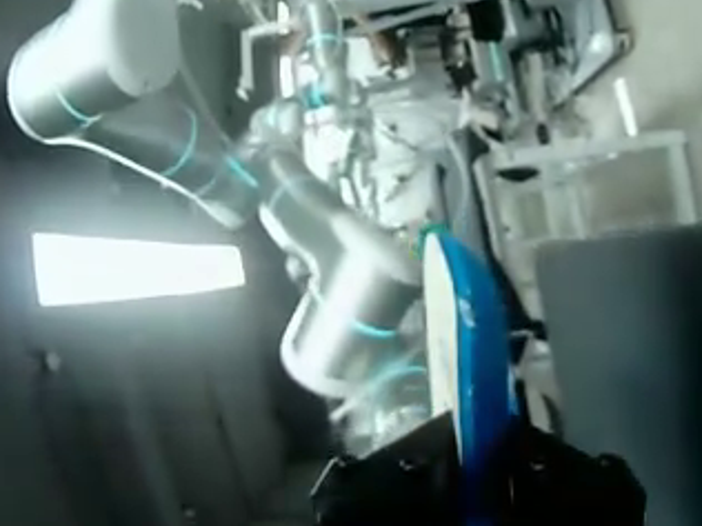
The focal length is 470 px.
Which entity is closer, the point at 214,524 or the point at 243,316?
the point at 214,524

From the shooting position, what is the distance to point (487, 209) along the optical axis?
1.279 m

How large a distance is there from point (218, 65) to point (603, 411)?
494.7cm

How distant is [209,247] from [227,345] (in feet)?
4.949

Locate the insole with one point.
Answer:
(467,351)

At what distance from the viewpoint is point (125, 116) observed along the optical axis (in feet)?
1.443

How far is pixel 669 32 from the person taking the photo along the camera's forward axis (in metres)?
1.082

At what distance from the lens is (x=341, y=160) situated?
2.377 m

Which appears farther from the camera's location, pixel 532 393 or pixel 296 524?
pixel 296 524

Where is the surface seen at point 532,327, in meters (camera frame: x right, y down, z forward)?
(0.516, 0.190, 1.276)

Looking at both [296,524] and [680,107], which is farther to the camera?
[296,524]

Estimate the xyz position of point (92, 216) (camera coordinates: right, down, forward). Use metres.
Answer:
(-1.718, -0.277, 2.728)

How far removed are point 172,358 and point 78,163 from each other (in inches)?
65.48

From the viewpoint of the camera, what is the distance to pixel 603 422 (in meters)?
0.480

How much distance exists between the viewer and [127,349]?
302.6 cm

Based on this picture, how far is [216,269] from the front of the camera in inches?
130.11

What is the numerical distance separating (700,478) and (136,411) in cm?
337.6

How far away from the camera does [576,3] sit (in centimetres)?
155.2
